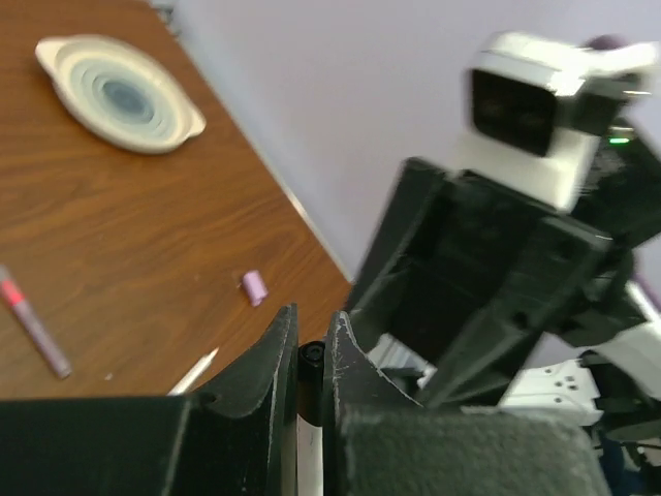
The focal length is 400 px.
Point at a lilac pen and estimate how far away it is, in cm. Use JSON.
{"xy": [12, 295], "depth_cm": 36.4}
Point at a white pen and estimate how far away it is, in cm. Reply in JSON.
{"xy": [202, 364], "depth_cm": 47.3}
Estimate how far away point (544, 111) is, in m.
0.154
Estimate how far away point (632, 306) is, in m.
0.271
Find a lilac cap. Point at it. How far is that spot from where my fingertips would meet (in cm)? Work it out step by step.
Where the fingertips would meet: pixel (314, 318), depth ≈ 14.8 cm
Lilac cap: pixel (253, 283), depth ≈ 56.8 cm
Ahead = object depth - fingertip depth = 56.8 - 14.8 = 42.0 cm
Right of the fingertips ≈ -11.0 cm
Down from the fingertips ≈ 2.1 cm
Total distance = √(ahead² + right² + down²) = √(42.0² + (-11.0)² + 2.1²) = 43.5 cm
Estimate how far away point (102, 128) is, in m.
0.505
